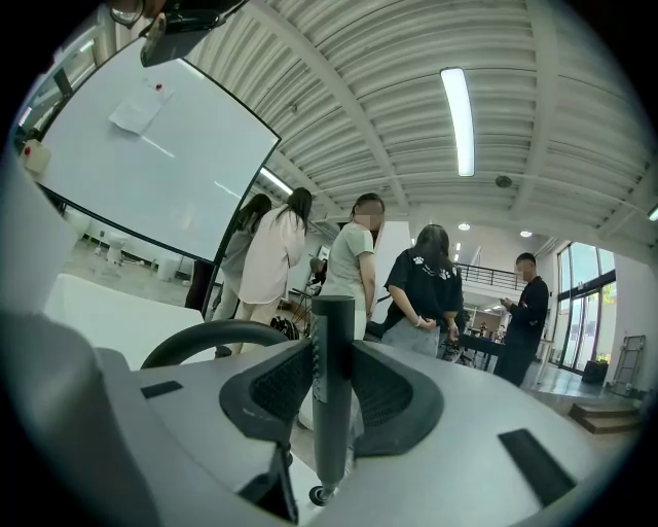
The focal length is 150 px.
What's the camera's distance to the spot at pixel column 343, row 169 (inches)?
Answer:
94.7 in
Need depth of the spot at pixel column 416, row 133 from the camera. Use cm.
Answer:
134.4 cm
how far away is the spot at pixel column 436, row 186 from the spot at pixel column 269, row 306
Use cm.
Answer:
274.7 cm
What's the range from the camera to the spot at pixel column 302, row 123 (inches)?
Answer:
66.6 in
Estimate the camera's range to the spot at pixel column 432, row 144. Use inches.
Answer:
54.8 in
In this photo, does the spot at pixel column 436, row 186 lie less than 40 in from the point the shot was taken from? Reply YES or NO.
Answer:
NO
